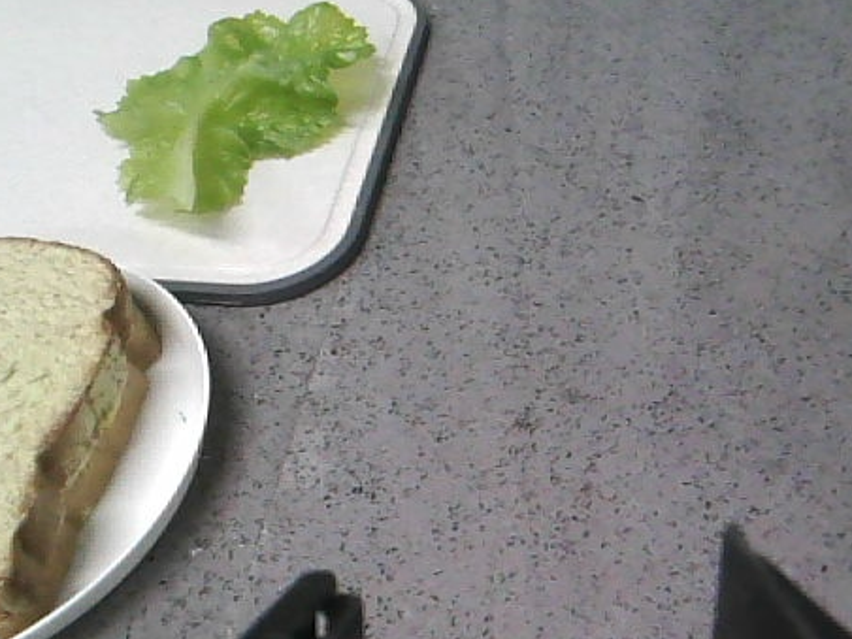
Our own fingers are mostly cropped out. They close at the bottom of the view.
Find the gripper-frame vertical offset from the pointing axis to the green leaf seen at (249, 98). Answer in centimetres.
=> Up by 4.0 cm
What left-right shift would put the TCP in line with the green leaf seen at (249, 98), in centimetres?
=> Left by 13.0 cm
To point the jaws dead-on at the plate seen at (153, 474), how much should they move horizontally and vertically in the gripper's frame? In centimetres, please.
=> Left by 12.9 cm and down by 7.3 cm
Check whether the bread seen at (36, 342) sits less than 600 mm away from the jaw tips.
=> Yes
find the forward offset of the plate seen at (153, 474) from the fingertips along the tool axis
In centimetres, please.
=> 19.0 cm
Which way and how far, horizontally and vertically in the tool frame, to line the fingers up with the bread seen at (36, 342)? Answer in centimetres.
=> Left by 16.7 cm and down by 3.0 cm
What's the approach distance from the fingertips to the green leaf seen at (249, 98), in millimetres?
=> 356 mm
